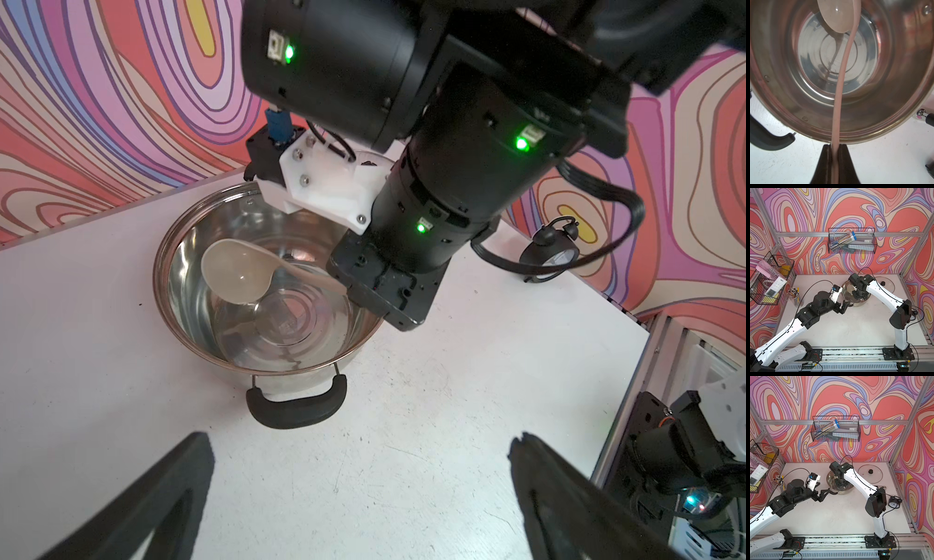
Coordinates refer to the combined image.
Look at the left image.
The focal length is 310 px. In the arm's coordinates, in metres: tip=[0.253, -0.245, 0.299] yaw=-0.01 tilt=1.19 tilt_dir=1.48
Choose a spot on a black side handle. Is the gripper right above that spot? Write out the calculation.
Black side handle: at (295, 412)
Where the gripper would land: (310, 530)
Error right in the image: about -0.025 m
Error up in the image: about 0.064 m
Image right, in the arm's axes = (cos(yaw), sin(yaw)) = (cos(-0.01), sin(-0.01)) = (1.000, -0.010)
Image up, in the arm's axes = (-sin(yaw), cos(yaw)) = (0.010, 1.000)
Move = error right * image right + error up * image up = -0.025 * (1.000, -0.010) + 0.064 * (0.010, 1.000) = (-0.024, 0.064) m
Goal = tip + move = (0.253, -0.245) + (-0.024, 0.064) = (0.229, -0.181) m
Length of the move = sqrt((-0.024)^2 + 0.064^2) = 0.068 m
Lined up (within 0.02 m)? 0.068 >= 0.02, so no
